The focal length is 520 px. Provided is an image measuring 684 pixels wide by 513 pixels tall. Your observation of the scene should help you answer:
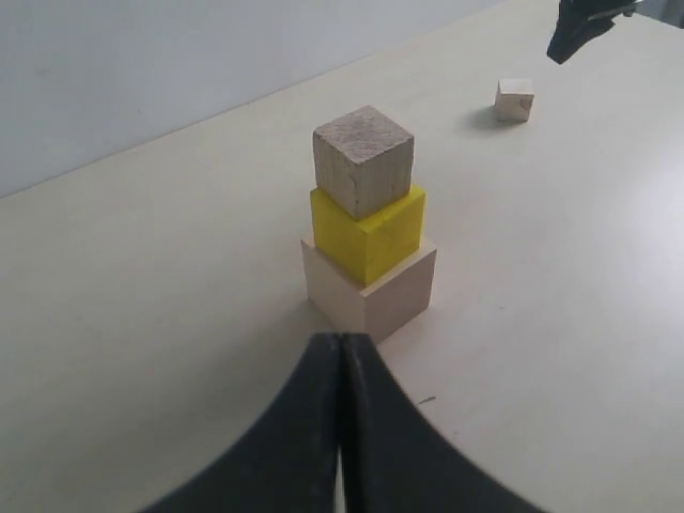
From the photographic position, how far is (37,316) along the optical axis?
1.600 feet

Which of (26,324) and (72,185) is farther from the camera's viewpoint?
(72,185)

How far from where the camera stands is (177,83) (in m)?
0.66

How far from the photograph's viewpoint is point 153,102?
656 millimetres

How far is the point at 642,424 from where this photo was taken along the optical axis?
39.3 cm

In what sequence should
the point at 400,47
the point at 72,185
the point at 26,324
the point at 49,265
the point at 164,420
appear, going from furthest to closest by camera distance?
the point at 400,47, the point at 72,185, the point at 49,265, the point at 26,324, the point at 164,420

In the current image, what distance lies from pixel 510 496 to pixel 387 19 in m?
0.83

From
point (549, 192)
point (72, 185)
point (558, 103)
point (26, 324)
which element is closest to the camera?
point (26, 324)

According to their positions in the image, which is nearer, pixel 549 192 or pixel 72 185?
pixel 549 192

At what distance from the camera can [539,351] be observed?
0.44 m

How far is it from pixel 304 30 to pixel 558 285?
0.48m

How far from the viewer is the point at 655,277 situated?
0.49 meters

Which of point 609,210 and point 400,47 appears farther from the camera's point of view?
point 400,47

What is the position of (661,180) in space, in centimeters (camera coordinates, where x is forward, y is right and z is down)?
(58.8, 35.5, -5.8)

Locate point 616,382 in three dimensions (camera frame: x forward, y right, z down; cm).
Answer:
(41.8, 21.8, 11.7)

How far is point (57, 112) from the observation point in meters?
0.59

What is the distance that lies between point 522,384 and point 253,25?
20.88 inches

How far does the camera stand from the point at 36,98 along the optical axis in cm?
57.4

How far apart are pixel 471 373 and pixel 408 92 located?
446 millimetres

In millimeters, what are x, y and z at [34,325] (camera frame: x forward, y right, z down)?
(481, -276, 84)

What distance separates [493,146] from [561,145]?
8.1 centimetres

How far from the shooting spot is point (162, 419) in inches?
16.19

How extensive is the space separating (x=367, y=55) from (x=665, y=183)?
0.46 metres
